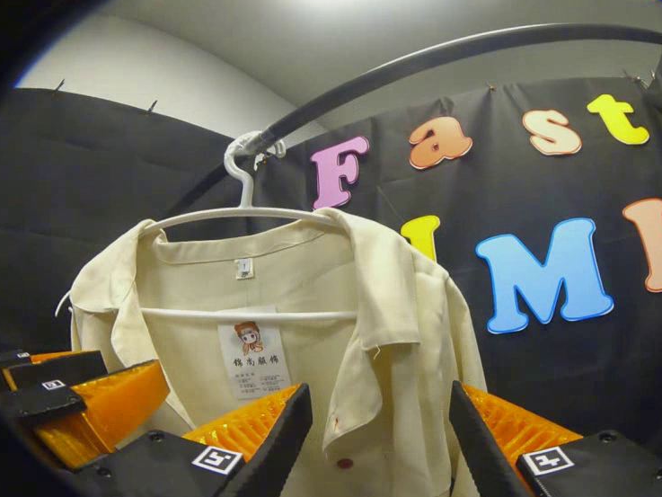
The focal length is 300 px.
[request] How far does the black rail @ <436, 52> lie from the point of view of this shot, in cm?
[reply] 15 cm.
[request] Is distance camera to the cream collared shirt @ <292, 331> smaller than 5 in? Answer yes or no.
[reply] No.
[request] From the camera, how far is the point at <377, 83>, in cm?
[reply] 18 cm.
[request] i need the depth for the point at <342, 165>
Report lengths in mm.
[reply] 1094 mm.
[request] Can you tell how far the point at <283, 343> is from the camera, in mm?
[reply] 227 mm.
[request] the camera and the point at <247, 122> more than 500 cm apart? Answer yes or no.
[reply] No.
